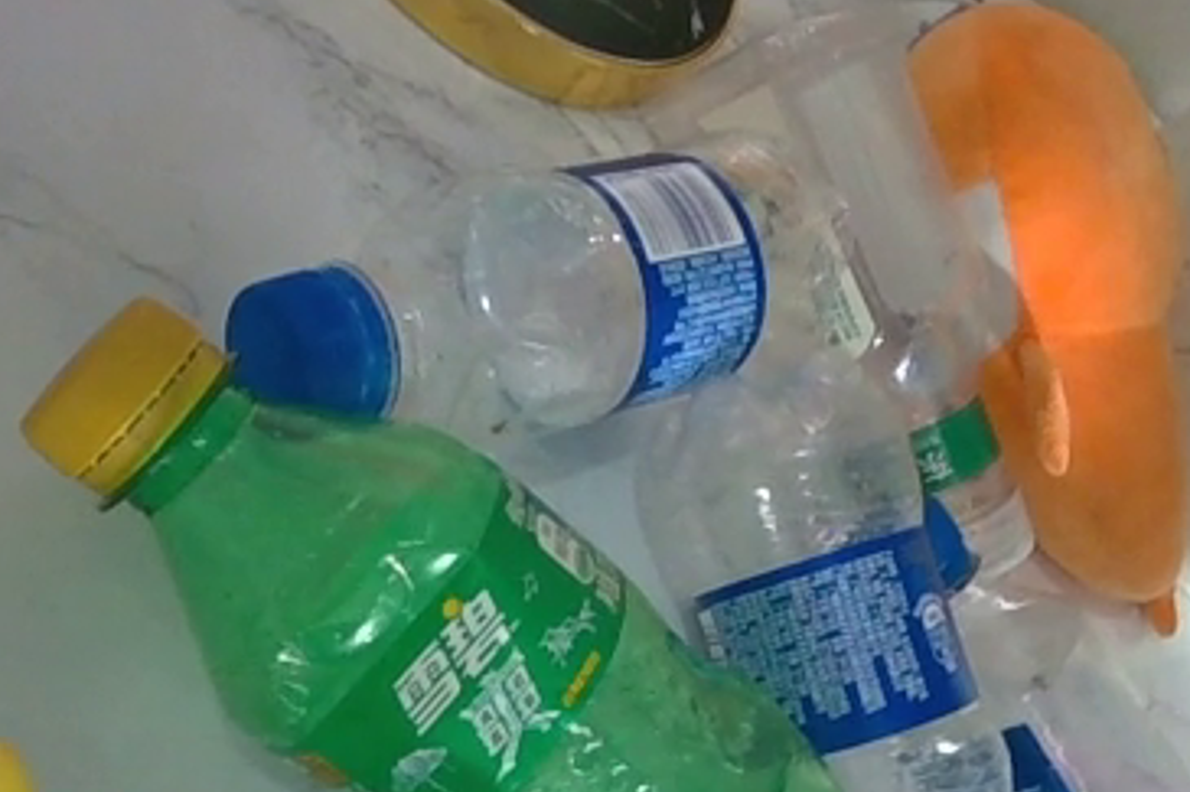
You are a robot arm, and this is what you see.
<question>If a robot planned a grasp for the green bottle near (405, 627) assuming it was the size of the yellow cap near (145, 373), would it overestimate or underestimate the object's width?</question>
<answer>underestimate</answer>
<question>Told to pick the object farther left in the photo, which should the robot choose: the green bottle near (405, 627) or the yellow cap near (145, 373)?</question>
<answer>the yellow cap</answer>
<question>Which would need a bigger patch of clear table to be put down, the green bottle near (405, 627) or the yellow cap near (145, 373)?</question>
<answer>the green bottle</answer>
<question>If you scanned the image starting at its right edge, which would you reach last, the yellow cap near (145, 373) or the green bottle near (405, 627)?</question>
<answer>the yellow cap</answer>
